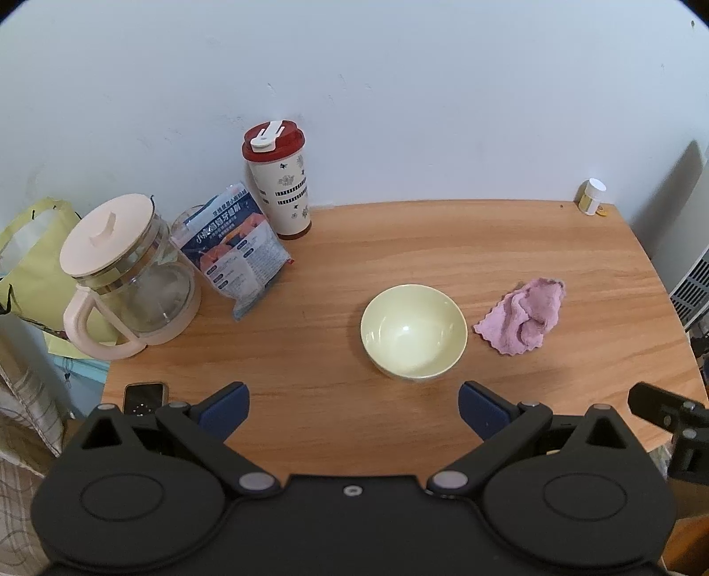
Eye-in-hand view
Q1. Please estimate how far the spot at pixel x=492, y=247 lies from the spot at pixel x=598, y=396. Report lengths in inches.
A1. about 11.1 inches

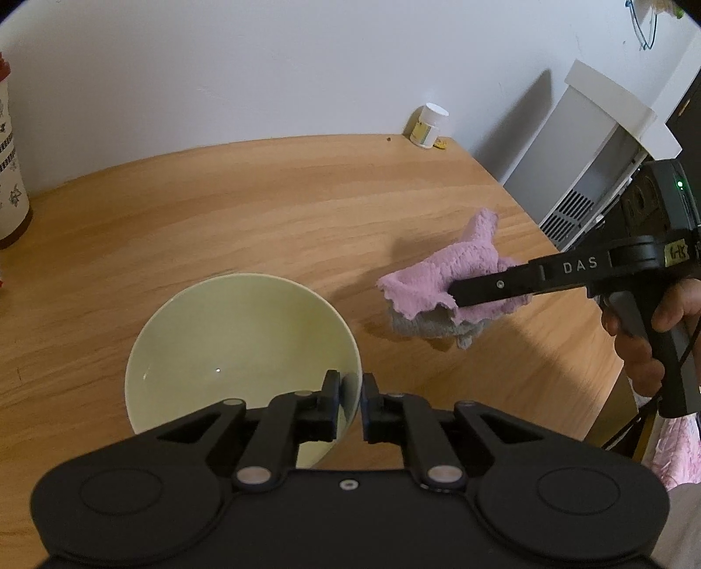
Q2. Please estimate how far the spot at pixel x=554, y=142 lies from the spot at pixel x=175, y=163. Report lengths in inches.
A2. about 24.8 inches

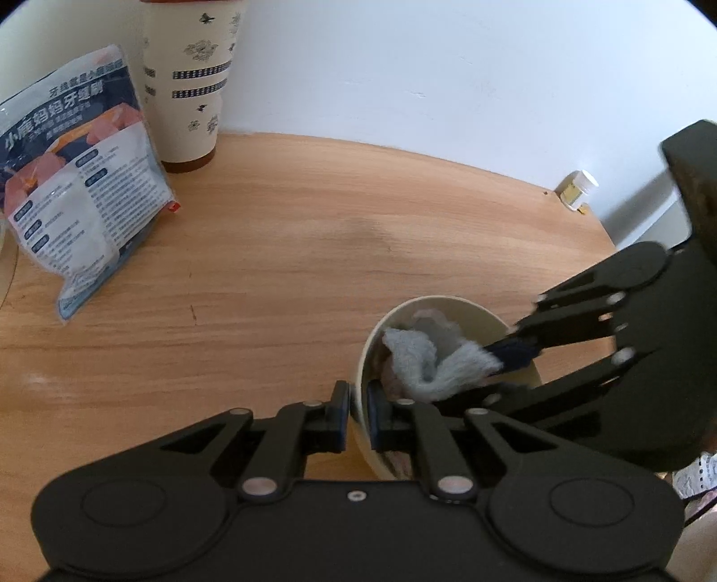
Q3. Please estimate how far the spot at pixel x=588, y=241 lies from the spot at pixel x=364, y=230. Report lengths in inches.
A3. about 15.8 inches

